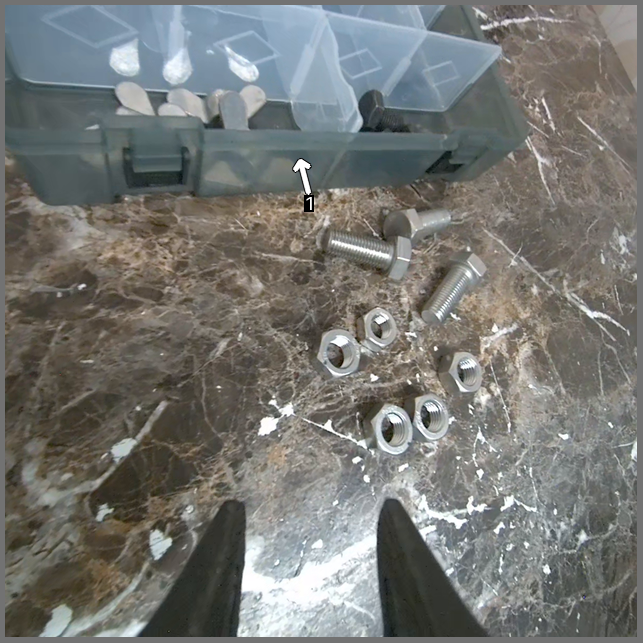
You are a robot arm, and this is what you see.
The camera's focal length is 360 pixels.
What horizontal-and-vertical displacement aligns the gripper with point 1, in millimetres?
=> 5 millimetres to the left, 73 millimetres up
